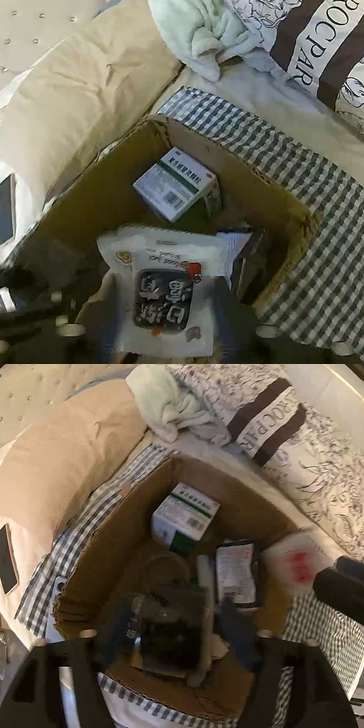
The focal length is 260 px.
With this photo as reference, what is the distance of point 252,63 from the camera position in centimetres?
51.9

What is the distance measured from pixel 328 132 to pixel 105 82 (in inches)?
17.13

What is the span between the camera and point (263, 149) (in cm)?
41.8

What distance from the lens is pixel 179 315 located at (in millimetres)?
107

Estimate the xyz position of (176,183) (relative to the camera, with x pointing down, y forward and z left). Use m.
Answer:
(0.002, 0.314, 0.007)

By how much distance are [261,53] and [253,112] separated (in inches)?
5.20

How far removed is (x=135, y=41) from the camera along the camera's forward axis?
50.6 cm

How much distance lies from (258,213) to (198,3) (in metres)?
0.468

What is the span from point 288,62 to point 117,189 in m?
0.334

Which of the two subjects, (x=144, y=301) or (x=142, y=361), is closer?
(x=144, y=301)

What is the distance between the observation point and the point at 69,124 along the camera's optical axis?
0.429 metres

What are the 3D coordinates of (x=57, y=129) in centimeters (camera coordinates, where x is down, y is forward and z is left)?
(-9.9, 42.3, 22.1)

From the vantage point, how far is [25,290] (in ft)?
0.527

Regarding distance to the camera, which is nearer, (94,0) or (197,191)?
(197,191)

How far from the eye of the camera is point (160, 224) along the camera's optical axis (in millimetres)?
382

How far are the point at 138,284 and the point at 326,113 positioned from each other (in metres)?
0.487

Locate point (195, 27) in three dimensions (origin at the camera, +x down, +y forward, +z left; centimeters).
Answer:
(-32.8, 47.9, -3.1)

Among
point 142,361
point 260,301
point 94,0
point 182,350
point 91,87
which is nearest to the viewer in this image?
point 182,350

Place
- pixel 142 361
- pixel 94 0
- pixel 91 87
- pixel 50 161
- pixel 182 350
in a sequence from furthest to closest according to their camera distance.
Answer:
1. pixel 94 0
2. pixel 91 87
3. pixel 50 161
4. pixel 142 361
5. pixel 182 350

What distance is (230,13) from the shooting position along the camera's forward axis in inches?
17.69

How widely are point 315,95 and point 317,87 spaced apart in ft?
0.065

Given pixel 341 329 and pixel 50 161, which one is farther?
pixel 50 161

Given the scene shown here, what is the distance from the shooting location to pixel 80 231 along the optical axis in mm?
319
